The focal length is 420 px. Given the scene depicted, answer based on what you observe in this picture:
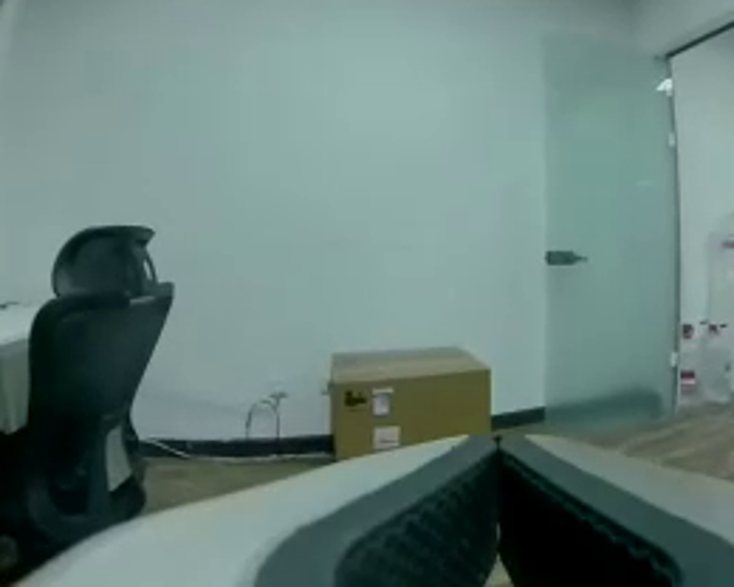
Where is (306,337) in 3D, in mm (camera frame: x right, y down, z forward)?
(-308, 221, 2229)

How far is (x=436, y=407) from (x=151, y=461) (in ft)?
4.923

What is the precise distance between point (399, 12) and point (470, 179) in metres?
1.041

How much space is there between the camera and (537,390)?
2.372 meters

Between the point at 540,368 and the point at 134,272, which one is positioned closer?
the point at 134,272

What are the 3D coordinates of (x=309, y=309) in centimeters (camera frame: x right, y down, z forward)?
(-29.2, 7.9, 221.6)

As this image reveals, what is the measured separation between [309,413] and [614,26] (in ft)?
10.179

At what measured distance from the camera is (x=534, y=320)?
7.639ft

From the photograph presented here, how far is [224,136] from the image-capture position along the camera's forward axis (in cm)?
207.7

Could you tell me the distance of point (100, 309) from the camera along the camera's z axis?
96.6 centimetres

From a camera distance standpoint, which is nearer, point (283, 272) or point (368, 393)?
point (368, 393)

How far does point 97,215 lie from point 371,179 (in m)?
1.385

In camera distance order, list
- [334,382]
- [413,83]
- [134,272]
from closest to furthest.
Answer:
[134,272], [334,382], [413,83]

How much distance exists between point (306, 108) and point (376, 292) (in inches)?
39.88

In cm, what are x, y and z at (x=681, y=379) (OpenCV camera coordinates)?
(201.5, 64.7, 230.1)

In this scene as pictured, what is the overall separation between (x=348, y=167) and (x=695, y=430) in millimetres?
2474

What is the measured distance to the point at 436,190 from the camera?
2205 mm

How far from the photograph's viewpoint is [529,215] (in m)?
2.262

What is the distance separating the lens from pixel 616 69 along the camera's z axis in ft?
7.152

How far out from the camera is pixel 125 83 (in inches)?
78.30

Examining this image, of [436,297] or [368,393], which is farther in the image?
[436,297]

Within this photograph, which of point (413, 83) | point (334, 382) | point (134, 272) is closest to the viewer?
point (134, 272)

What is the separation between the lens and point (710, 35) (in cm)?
172.1
